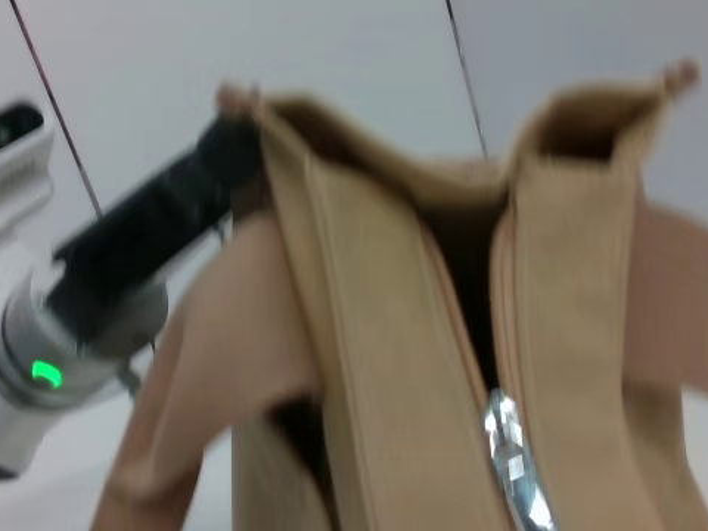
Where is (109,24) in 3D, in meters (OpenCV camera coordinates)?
(-0.222, -0.220, 0.830)

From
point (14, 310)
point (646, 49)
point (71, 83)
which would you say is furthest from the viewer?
point (71, 83)

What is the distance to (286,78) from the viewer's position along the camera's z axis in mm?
895

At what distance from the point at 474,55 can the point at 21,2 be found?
1.431 feet

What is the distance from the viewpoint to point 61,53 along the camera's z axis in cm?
82.0

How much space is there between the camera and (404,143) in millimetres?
950

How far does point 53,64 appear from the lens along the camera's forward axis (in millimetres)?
819

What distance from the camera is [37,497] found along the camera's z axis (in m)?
0.718

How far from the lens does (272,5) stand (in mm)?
878

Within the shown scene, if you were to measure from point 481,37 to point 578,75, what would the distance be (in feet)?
0.514

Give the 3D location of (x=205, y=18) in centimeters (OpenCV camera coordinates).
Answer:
(-14.0, -23.5, 85.9)

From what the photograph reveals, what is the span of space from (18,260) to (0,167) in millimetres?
44

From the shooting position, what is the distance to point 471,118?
971 millimetres

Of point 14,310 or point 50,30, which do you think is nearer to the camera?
point 14,310

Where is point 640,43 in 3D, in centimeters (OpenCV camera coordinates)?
(22.2, -17.2, 69.1)

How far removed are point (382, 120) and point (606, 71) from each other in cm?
26.5

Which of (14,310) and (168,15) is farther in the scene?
(168,15)

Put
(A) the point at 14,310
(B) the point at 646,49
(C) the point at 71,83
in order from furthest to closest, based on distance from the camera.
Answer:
(C) the point at 71,83, (B) the point at 646,49, (A) the point at 14,310

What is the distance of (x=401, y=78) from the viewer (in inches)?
36.83

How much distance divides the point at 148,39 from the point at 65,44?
73mm

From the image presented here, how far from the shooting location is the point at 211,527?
60.0cm

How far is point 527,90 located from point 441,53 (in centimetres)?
12.3
